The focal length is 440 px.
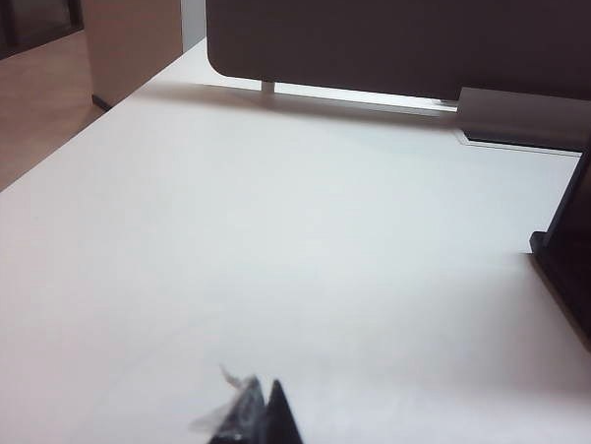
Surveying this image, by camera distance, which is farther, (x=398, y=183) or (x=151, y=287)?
(x=398, y=183)

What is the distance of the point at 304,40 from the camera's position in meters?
0.701

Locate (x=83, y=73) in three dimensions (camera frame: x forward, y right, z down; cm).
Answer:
(337.0, -157.9, -110.6)

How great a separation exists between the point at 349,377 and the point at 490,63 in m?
0.613

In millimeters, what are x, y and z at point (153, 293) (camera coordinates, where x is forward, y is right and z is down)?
(331, -104, 53)

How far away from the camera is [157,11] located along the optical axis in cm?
206.5

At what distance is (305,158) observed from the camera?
1.838 ft

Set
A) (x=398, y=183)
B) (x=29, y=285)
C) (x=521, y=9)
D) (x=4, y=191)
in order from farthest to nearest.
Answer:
(x=521, y=9), (x=398, y=183), (x=4, y=191), (x=29, y=285)

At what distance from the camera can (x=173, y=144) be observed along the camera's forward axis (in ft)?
1.840

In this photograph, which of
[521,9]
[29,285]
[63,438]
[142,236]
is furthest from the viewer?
[521,9]

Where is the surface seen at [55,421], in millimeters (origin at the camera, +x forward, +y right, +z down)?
(243, -128, 106)

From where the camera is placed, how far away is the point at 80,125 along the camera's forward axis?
8.262 feet

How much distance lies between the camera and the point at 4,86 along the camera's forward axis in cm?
299.5

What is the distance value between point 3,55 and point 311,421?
4250 mm

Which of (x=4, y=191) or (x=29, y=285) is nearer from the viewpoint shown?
(x=29, y=285)

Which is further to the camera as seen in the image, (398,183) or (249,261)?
(398,183)

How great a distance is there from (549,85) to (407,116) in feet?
0.764

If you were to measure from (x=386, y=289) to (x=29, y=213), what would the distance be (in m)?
0.322

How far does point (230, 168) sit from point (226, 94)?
0.286m

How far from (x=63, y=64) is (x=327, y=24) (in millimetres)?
3497

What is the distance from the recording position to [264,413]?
3.83 inches

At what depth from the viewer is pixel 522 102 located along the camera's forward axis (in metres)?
0.708

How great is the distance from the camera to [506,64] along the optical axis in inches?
27.66
